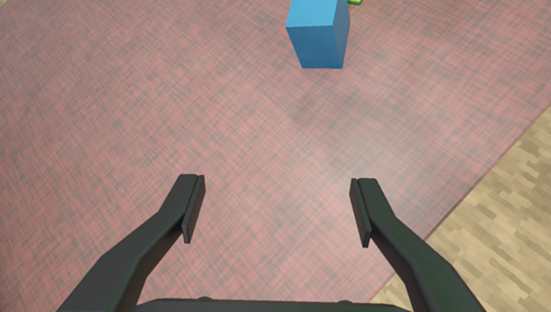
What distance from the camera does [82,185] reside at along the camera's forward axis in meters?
0.495

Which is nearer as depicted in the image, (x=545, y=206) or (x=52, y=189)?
(x=52, y=189)

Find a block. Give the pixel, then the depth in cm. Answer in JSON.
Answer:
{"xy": [319, 32], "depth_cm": 37.7}

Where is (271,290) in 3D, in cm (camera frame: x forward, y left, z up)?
(36.5, 0.4, -14.0)

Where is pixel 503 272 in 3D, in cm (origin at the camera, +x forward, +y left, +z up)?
(101.3, -66.0, -33.5)

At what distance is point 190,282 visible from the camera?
395 millimetres

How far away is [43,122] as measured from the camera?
567 mm

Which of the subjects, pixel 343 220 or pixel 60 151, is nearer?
pixel 343 220

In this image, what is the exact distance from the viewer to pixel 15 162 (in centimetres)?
55.4

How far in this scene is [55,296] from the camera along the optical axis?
1.455 feet

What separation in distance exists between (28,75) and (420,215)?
67.8cm

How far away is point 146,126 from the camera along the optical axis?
0.497 meters

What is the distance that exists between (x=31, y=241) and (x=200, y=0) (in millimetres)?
431

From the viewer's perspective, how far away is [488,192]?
109.7 cm

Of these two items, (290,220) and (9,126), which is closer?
(290,220)

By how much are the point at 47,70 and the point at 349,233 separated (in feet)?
1.914

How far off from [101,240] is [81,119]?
0.203 metres

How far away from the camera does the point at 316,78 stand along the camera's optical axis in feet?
1.441
